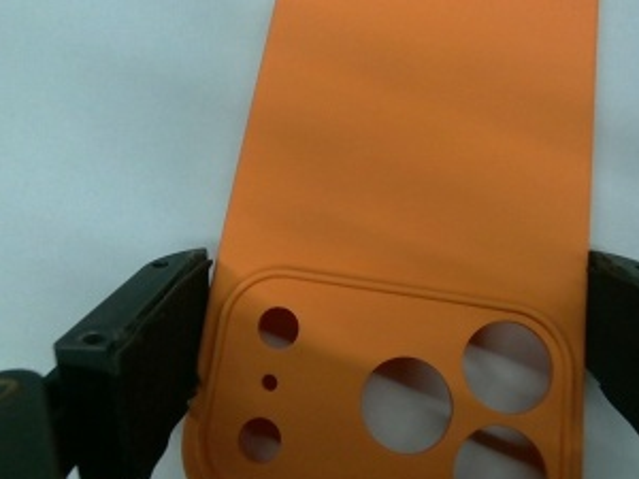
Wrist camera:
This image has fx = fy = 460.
Prompt: From this vantage point, how far off is the surface at (373, 26)? No need to be exact.
Response: 9 cm

Prompt: Can you tell how far the surface at (341, 147) is from the camera? No need to be exact.
Response: 9 cm

Prompt: In this picture, how far from the camera is the surface at (382, 128)? No need to be exact.
Response: 9 cm

Prompt: Checking: how far is the surface at (109, 41) from my camera right now? No need to be exact.
Response: 12 cm

